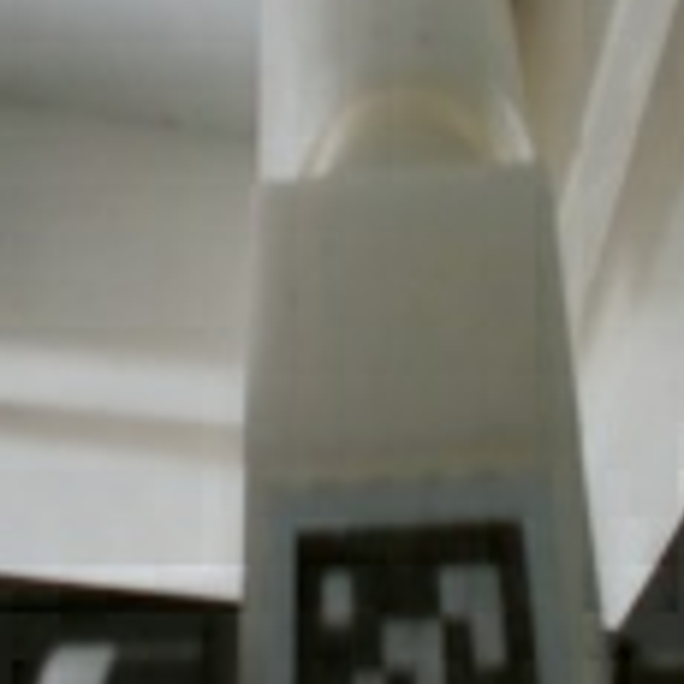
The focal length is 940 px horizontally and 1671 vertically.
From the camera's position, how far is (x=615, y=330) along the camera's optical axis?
0.12m

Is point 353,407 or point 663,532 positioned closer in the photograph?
point 353,407

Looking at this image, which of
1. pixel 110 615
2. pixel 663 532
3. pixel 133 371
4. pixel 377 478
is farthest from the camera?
pixel 110 615

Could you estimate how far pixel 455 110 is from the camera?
95mm

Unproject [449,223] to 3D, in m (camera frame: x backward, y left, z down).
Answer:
(-0.080, -0.009, -0.006)

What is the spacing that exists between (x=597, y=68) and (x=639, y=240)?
16 mm

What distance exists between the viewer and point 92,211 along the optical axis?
0.13m

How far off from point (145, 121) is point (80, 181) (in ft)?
0.04

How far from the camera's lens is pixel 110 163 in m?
0.13

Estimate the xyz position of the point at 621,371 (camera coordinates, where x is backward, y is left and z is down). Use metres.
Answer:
(-0.125, -0.037, 0.002)

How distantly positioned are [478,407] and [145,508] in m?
0.07

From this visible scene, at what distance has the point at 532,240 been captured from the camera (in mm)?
79

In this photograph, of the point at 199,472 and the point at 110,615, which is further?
the point at 110,615

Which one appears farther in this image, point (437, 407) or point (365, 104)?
point (365, 104)

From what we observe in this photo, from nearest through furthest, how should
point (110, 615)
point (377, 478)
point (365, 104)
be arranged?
point (377, 478), point (365, 104), point (110, 615)

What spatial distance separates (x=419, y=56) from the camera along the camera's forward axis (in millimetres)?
98

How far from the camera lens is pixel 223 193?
133 millimetres

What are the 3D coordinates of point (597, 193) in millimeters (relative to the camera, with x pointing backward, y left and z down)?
(-111, -30, -10)

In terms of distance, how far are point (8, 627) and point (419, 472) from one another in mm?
155

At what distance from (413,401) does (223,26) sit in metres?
0.07

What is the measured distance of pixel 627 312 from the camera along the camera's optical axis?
4.72 inches

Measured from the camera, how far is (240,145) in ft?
0.45
